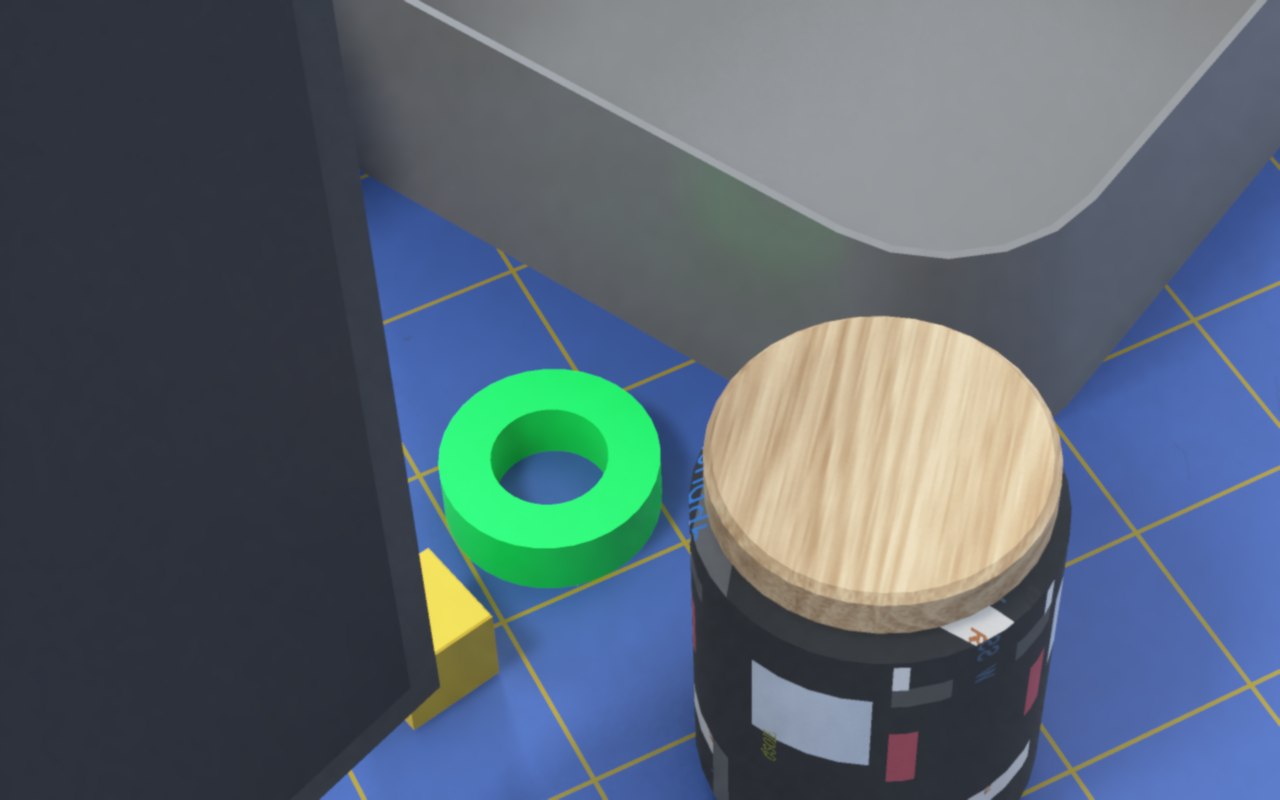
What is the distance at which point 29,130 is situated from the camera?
0.461 meters

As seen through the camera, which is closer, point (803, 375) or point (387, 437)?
point (387, 437)

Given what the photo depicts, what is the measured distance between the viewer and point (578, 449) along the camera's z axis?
0.810 meters

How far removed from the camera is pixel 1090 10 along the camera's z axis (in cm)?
90.6

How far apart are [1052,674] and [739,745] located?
0.345ft

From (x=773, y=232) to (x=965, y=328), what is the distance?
5.6cm

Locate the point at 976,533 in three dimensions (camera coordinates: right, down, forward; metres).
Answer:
(0.074, 0.029, 0.641)

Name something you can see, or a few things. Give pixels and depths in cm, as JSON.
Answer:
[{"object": "jar", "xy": [875, 568], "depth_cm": 63.6}]

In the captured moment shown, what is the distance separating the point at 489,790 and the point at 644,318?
6.08 inches

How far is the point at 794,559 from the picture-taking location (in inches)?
25.13

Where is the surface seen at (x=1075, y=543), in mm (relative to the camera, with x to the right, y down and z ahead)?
(117, 39, 789)

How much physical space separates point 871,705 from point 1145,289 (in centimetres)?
21.6

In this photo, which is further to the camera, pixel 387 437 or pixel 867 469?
pixel 867 469

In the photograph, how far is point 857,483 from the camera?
0.650 metres

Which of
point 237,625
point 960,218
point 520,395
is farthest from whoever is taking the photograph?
point 960,218

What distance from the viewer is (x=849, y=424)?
0.660m

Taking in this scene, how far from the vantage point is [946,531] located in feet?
2.105

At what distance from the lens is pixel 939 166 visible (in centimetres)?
86.9
